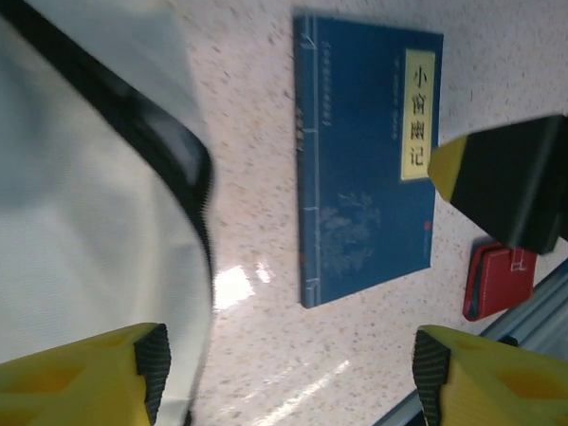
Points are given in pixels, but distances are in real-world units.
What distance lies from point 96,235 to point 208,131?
8.8 cm

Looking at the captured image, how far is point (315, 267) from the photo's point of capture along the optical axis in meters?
0.248

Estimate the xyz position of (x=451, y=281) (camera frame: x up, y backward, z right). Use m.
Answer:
(-0.065, -0.351, 0.160)

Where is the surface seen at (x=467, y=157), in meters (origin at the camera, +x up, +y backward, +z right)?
(0.027, -0.179, 0.090)

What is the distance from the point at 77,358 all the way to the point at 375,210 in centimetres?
22.4

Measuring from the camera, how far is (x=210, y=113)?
201 mm

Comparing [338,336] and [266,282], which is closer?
[266,282]

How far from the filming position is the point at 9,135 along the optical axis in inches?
4.70

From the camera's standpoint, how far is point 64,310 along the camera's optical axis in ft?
0.429

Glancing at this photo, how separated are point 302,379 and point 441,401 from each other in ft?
0.691

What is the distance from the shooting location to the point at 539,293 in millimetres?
465

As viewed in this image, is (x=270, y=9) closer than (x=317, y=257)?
Yes

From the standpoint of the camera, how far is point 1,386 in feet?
0.204

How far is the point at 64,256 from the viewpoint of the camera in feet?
0.426

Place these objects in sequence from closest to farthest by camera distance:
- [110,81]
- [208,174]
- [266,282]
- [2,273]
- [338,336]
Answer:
[2,273] < [110,81] < [208,174] < [266,282] < [338,336]

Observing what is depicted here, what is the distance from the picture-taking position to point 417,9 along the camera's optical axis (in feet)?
0.878

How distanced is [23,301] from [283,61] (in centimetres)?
17.6

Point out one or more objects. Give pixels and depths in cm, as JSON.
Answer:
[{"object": "small red case", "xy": [497, 279], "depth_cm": 36.4}, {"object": "yellow title label", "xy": [416, 118], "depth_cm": 27.1}]
